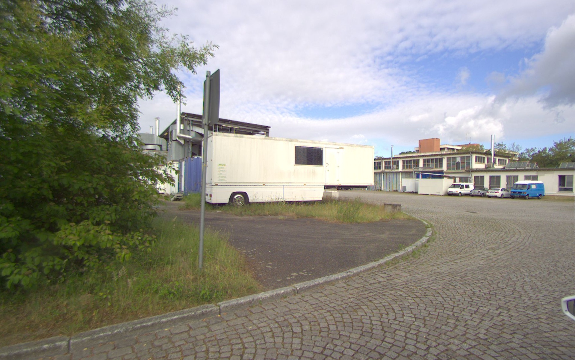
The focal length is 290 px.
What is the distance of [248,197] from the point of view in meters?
15.0

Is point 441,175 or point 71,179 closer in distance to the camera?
point 71,179

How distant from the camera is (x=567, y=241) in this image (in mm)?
8271

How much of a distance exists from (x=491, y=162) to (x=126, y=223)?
64482 millimetres

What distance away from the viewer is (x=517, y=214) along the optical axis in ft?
51.9

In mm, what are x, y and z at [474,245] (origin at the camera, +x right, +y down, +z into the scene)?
(4727, 1555, 7530)

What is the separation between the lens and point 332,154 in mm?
17396

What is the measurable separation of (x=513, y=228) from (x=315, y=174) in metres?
9.29

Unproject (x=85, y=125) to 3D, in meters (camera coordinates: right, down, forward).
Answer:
(-2.22, -0.60, 3.22)

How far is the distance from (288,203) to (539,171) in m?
45.9

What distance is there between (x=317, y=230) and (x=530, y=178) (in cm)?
4504

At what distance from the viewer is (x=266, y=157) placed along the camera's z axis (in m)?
15.4

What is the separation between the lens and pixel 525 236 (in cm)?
899

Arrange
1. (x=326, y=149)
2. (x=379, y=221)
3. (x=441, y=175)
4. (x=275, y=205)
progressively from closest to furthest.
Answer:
(x=379, y=221) → (x=275, y=205) → (x=326, y=149) → (x=441, y=175)

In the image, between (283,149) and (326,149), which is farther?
(326,149)

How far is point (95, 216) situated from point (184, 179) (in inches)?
666

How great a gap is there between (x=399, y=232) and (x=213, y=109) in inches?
261

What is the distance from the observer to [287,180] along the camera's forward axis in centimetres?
1602

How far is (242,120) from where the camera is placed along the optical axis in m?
28.7

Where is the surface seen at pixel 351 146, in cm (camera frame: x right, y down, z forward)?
(380, -208, 1813)

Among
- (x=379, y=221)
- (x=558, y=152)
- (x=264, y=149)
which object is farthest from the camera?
(x=558, y=152)

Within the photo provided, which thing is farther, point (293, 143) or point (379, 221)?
point (293, 143)

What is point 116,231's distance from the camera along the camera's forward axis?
5.32 m
